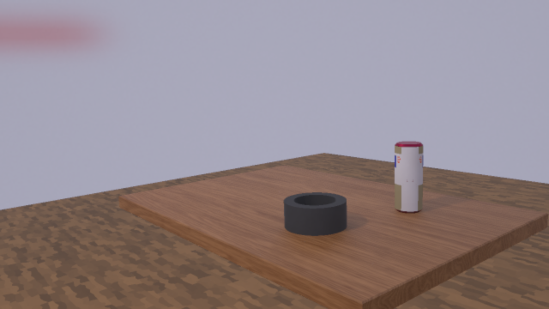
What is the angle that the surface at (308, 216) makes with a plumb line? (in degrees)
0
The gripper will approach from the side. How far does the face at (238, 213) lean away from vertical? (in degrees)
90
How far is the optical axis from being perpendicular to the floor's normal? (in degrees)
9
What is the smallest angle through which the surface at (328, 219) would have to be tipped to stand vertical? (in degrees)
0
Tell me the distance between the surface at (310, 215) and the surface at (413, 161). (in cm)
23.8
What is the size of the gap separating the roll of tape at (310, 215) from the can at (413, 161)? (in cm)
12.2
